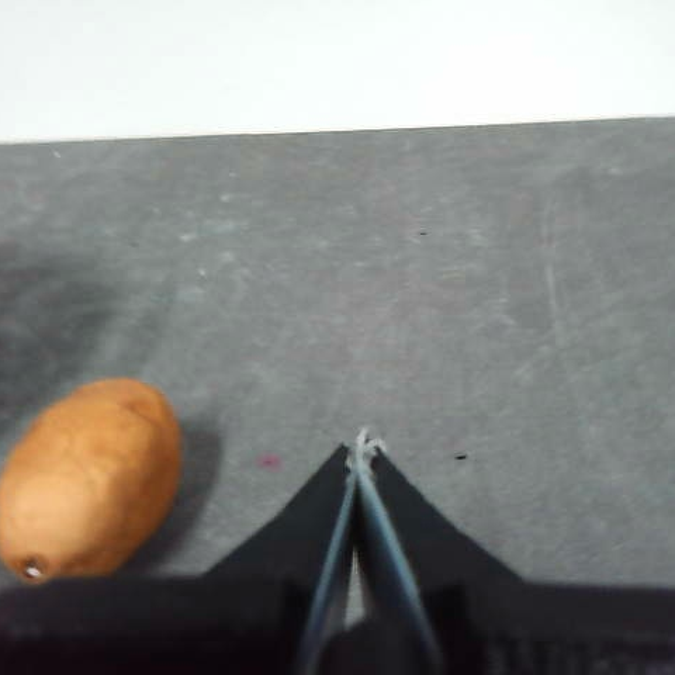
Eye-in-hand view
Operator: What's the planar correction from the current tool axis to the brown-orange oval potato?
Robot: Left: 10 centimeters, then down: 5 centimeters.
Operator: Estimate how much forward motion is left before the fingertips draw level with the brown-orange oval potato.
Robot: 7 centimeters.
